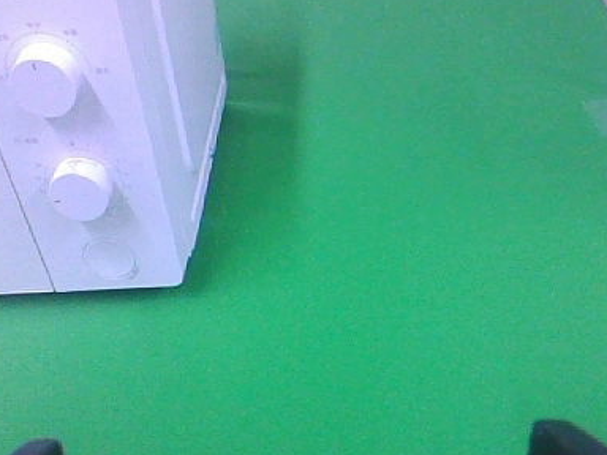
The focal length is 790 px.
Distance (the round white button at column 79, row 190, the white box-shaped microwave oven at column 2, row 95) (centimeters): 6.7
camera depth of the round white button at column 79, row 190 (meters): 0.470
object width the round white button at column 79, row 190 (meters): 0.035
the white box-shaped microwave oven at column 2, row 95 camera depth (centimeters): 44.6
